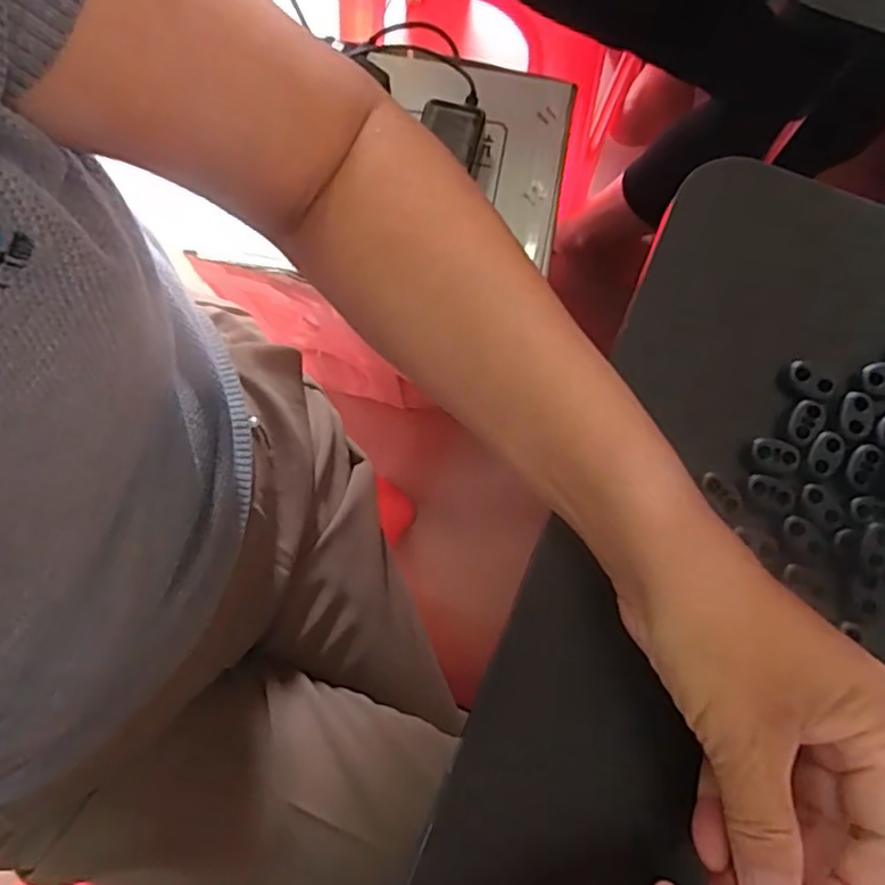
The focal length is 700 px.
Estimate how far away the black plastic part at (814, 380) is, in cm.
29.7
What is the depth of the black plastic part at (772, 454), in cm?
29.1
